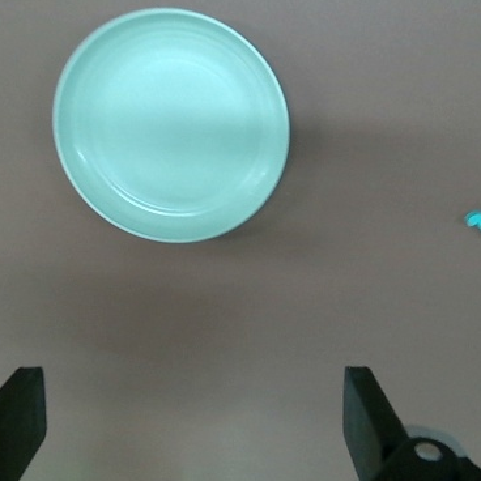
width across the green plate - 20 cm
